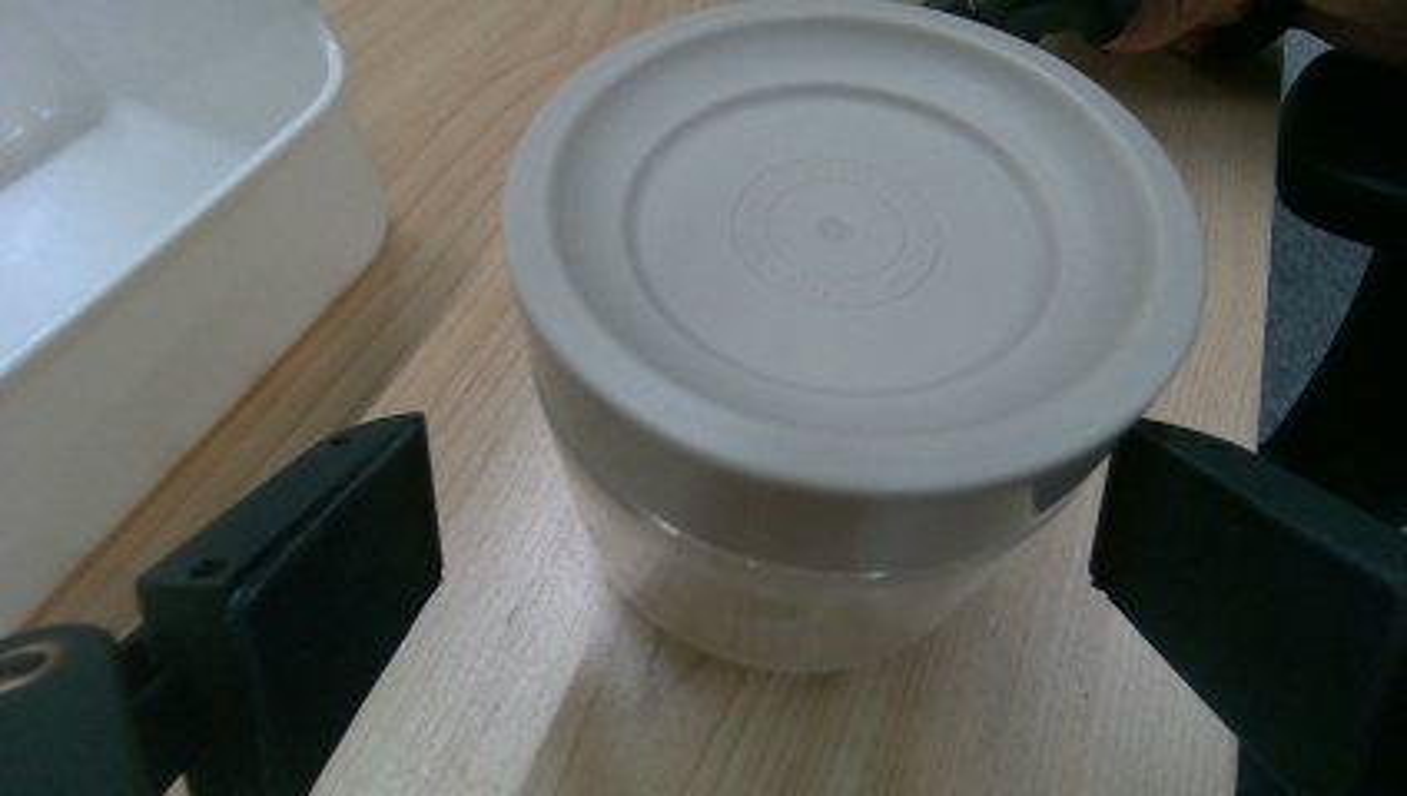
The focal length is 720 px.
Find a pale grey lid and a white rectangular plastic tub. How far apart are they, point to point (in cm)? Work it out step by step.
Pale grey lid: at (857, 257), depth ~ 8.4 cm
White rectangular plastic tub: at (194, 276), depth ~ 13.3 cm
Offset across the image ~ 11.3 cm
Depth offset = 13.3 - 8.4 = 4.9 cm
Straight-line distance = sqrt(offset across the image**2 + depth offset**2) = sqrt(11.3**2 + 4.9**2) = 12.3 cm
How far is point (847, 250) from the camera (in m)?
0.09
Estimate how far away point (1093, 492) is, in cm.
15.6
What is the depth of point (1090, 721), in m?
0.13
